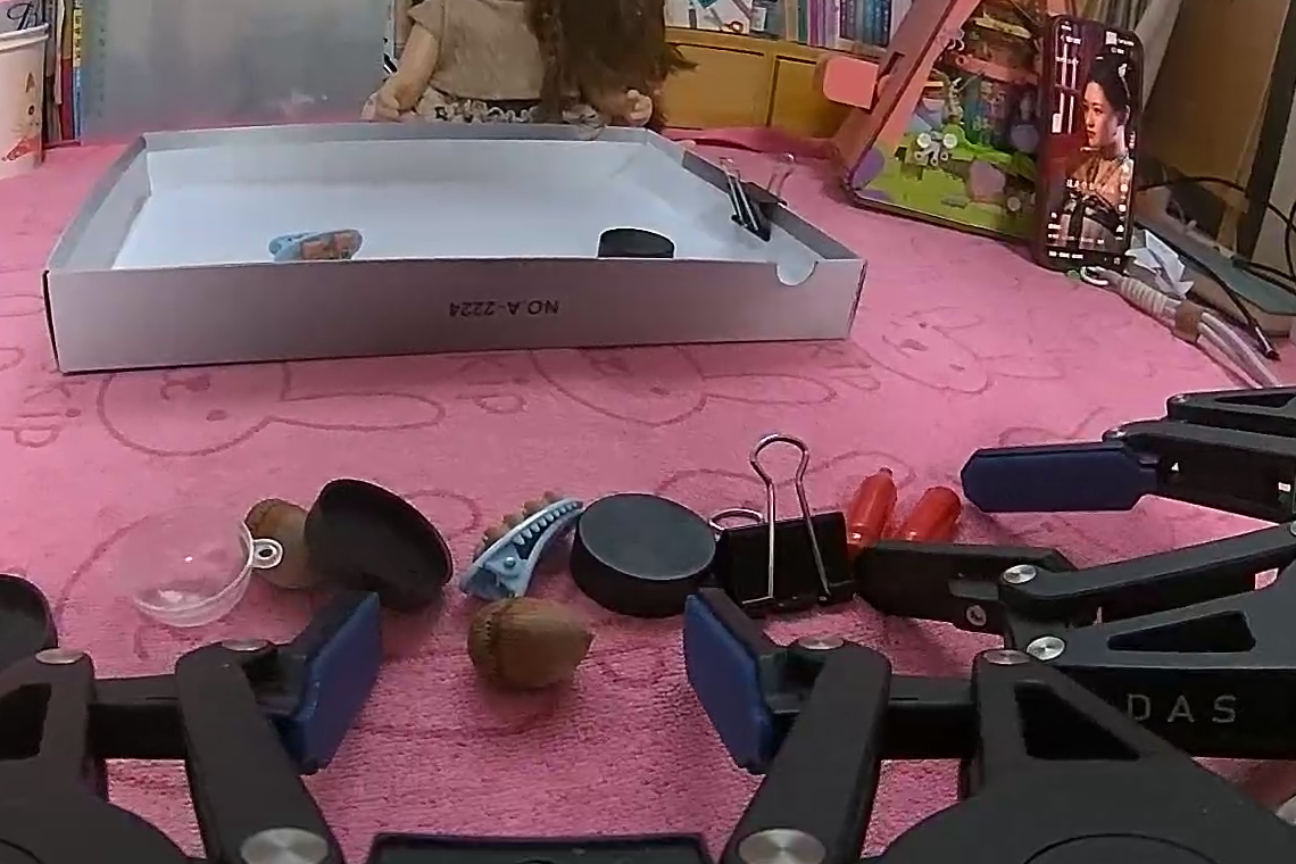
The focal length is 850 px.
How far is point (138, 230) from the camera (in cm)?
37.5
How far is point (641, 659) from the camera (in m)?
0.17
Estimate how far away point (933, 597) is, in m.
0.17
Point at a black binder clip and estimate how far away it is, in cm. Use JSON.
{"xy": [782, 559], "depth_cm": 19.2}
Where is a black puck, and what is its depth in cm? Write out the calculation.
Location: (646, 554)
Endpoints: (573, 542), (709, 569)
Span in the image = sqrt((709 - 573)^2 + (569 - 542)^2) = 139 px
Actual span ≈ 3.2 cm
Depth = focal length * actual span / span in the image = 850 * 3.2 / 139 = 19.6 cm
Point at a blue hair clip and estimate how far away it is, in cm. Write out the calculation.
Location: (521, 548)
Endpoints: (480, 599), (561, 498)
Span in the image = sqrt((561 - 480)^2 + (599 - 498)^2) = 129 px
Actual span ≈ 3.0 cm
Depth = focal length * actual span / span in the image = 850 * 3.0 / 129 = 19.8 cm
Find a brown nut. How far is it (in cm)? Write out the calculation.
Location: (529, 645)
Endpoints: (467, 637), (587, 654)
Span in the image = sqrt((587 - 467)^2 + (654 - 637)^2) = 121 px
Actual span ≈ 2.4 cm
Depth = focal length * actual span / span in the image = 850 * 2.4 / 121 = 16.9 cm
